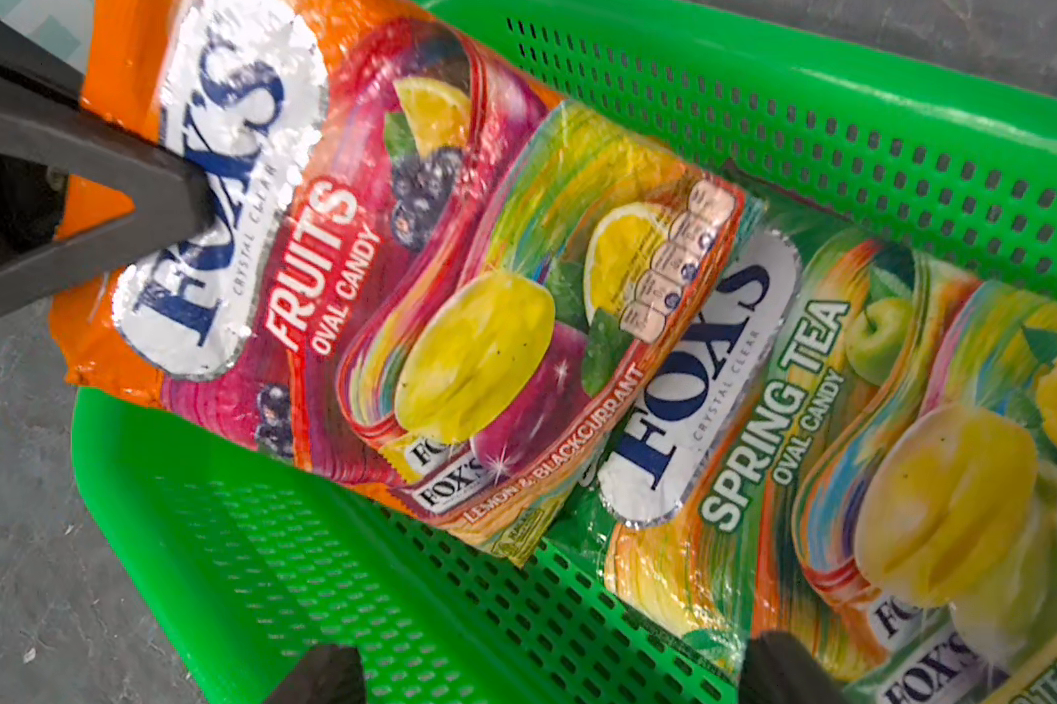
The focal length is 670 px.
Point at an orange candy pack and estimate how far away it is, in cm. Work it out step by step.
Pixel: (434, 295)
Opposite edges: (86, 78), (616, 421)
Span in pixels = sqrt((616 - 86)^2 + (421 - 78)^2) = 631 px
True span: about 15.2 cm
Depth = focal length * true span / span in pixels = 670 * 15.2 / 631 = 16.1 cm
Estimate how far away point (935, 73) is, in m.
0.208
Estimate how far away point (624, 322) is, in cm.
18.4
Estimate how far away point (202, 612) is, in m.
0.209
